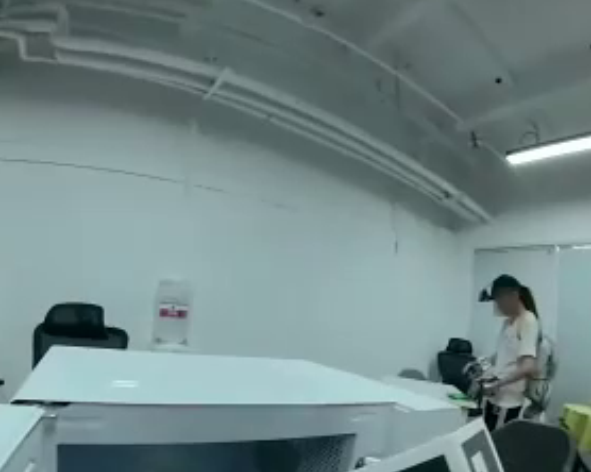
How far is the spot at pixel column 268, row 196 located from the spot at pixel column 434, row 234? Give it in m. Around 2.4 meters.
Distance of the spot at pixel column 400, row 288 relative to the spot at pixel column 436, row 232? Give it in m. Close to 1.1 meters.
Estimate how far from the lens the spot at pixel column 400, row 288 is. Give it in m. 3.7 meters, roughly.
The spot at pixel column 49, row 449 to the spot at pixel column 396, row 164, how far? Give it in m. 3.5 meters or so.
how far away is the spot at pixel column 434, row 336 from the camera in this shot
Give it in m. 4.0 meters from the camera.
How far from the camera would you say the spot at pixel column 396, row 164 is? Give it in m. Maybe 3.4 meters.
